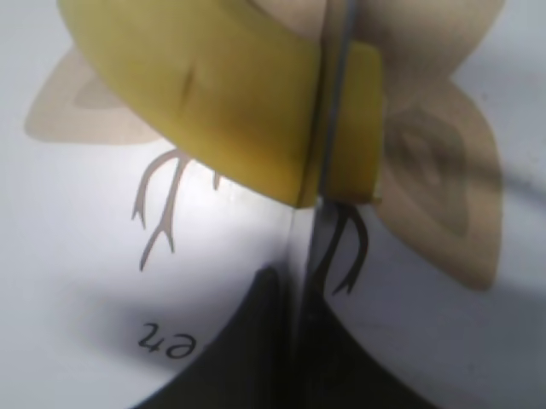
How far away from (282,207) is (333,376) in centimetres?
4.2

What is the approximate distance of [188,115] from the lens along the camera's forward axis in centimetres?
8.0

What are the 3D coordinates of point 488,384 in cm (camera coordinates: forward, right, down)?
(11.3, 5.7, 5.1)

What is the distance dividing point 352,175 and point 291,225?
25 millimetres

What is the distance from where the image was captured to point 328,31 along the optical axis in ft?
0.301

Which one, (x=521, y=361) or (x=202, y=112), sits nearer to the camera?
(x=202, y=112)

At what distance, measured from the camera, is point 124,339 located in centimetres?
10.8

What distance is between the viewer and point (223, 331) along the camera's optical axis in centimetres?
8.5

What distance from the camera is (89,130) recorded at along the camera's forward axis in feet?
0.319

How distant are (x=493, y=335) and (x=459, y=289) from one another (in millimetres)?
16

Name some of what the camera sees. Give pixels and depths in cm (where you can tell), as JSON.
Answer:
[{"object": "thin blade", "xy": [328, 128]}, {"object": "banana", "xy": [213, 94], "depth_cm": 7.9}, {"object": "short slice", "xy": [354, 119], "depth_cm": 8.2}]

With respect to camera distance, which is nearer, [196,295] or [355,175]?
[355,175]

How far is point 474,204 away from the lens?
0.102m

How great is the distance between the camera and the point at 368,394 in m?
0.064

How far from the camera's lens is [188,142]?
81 millimetres

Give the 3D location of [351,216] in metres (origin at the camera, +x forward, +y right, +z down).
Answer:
(0.102, 0.018, 0.006)

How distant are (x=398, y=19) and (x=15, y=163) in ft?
0.305

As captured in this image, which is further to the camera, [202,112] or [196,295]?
[196,295]
